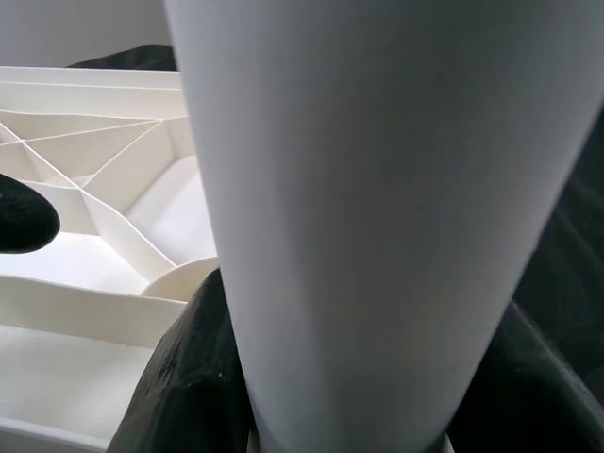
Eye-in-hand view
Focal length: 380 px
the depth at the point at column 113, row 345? About 6.9 in.
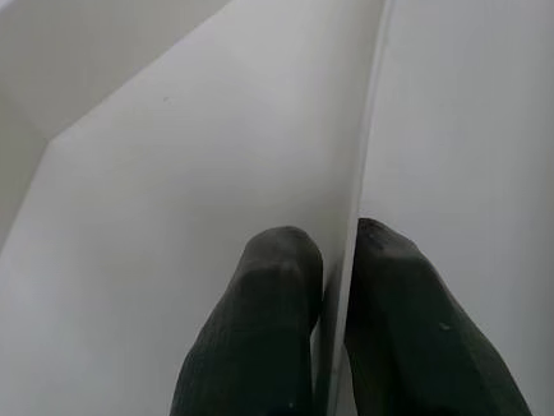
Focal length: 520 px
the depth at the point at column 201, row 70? About 5.7 in.
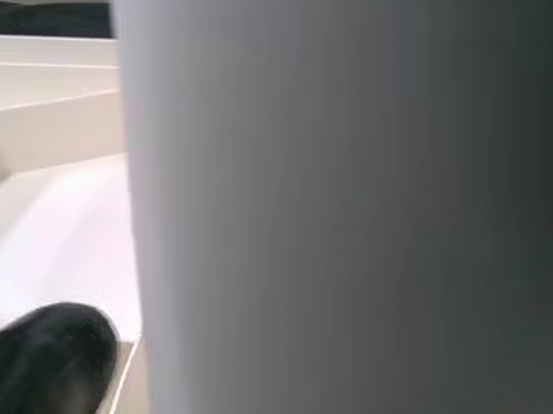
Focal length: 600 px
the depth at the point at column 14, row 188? About 11.2 in.
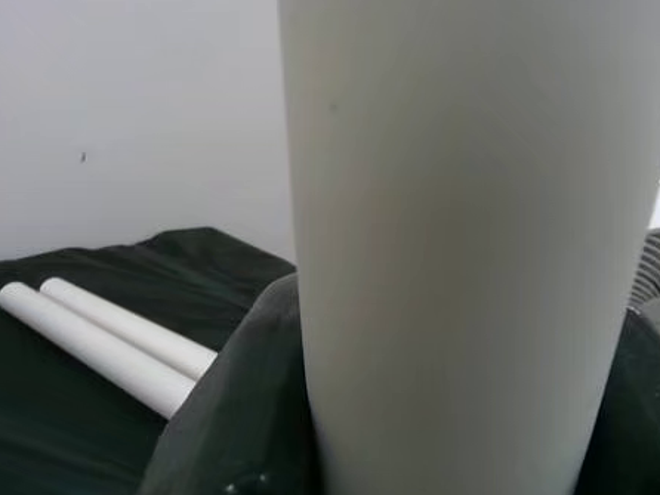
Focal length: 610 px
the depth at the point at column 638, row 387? About 2.3 in.
